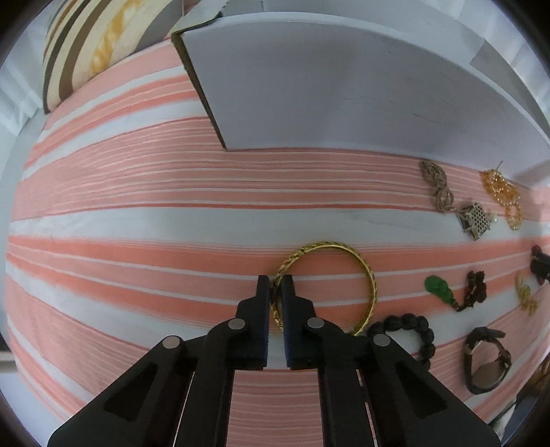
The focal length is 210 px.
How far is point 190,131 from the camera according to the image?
5.91 inches

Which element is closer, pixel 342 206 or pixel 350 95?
pixel 350 95

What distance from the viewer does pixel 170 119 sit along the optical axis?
155 millimetres

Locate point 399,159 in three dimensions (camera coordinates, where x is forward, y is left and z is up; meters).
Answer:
(0.137, -0.098, 0.053)

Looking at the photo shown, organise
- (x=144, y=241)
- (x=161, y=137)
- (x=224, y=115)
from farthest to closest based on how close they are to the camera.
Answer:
1. (x=161, y=137)
2. (x=144, y=241)
3. (x=224, y=115)

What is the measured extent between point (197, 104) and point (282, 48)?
12.4 centimetres

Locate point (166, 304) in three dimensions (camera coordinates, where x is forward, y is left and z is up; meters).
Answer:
(0.119, 0.069, -0.050)

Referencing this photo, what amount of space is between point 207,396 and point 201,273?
0.086 meters

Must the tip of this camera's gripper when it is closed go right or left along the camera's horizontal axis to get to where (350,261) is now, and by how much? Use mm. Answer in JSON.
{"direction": "right", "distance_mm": 47}

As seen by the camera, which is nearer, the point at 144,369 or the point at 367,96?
the point at 144,369

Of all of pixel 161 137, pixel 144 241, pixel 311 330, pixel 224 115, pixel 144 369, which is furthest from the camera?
pixel 161 137

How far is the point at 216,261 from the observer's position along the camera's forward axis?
12.5 cm

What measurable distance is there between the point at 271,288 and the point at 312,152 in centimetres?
9.4

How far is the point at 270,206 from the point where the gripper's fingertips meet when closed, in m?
0.048

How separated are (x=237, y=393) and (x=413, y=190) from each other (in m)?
0.186

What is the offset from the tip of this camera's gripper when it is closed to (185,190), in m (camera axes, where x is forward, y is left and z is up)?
(0.007, 0.061, 0.060)

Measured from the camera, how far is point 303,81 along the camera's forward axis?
8.3 cm

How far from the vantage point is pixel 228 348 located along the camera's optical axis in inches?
2.62

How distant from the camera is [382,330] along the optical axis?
0.354ft

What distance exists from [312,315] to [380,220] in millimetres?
80

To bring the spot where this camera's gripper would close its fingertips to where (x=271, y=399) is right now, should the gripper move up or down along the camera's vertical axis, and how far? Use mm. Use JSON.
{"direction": "down", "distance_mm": 73}

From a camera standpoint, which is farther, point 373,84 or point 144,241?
point 144,241

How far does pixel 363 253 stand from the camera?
122mm

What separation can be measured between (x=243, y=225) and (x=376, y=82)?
0.111 metres

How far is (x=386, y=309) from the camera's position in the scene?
0.371 feet

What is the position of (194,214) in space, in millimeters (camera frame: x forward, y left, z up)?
(133, 52, 9)

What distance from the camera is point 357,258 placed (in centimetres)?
12.1
